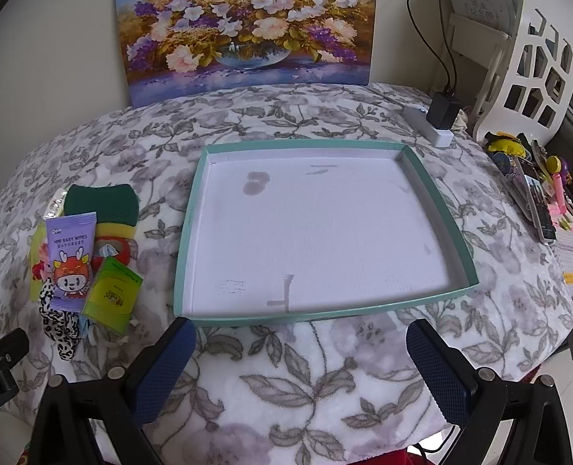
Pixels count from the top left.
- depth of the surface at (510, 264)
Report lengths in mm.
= 244
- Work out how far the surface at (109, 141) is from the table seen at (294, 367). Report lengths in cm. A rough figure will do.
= 54
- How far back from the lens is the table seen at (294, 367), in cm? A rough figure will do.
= 19
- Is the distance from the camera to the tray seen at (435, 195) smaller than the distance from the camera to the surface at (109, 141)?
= yes
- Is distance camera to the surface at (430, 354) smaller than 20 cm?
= yes
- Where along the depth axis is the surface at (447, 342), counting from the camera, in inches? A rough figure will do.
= 8
